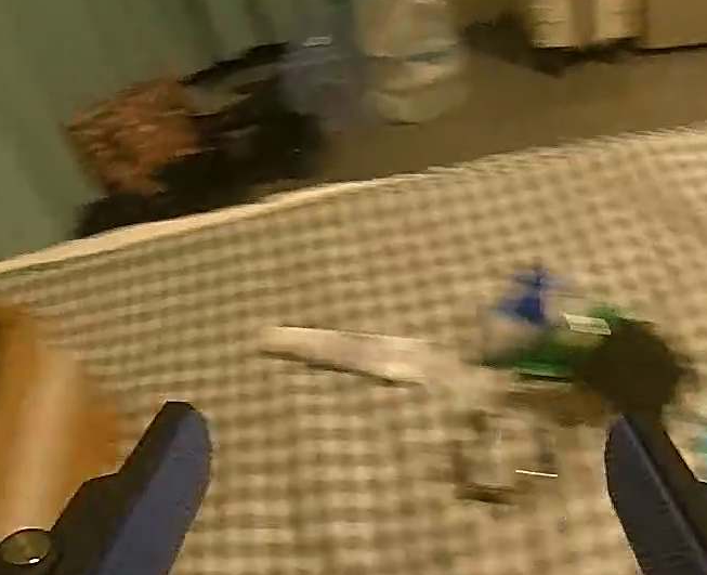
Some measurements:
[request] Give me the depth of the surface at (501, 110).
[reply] Around 1.63 metres
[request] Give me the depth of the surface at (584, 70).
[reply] Around 1.66 metres
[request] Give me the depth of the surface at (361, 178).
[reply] Around 1.60 metres
